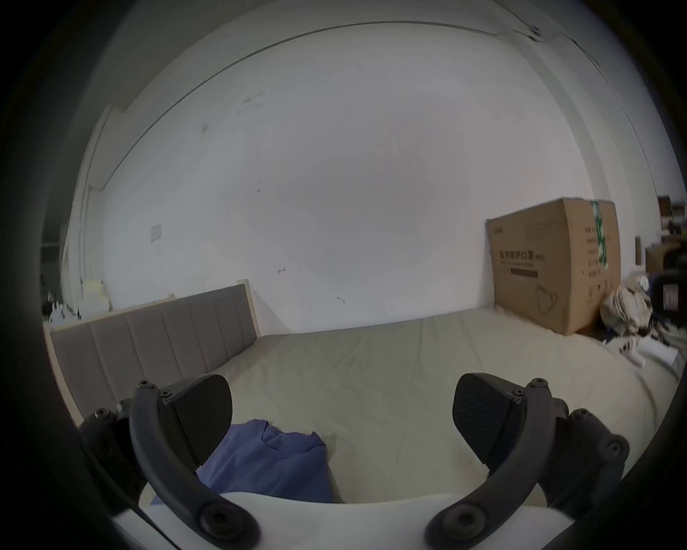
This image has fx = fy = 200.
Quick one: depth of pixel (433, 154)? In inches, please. 38.8
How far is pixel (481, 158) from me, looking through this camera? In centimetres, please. 92.8
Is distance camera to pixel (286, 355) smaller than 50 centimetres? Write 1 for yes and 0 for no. 0
